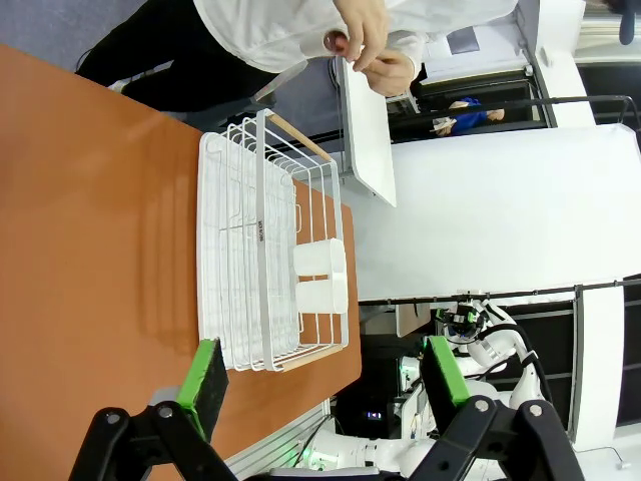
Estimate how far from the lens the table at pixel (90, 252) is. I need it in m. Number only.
0.396

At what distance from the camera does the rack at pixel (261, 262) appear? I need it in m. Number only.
0.520

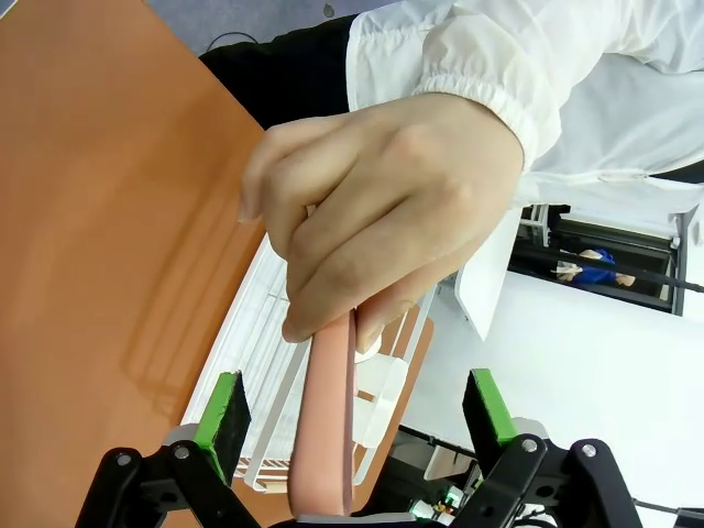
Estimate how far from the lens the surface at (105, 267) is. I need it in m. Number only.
0.350

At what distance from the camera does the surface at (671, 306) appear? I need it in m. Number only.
3.833

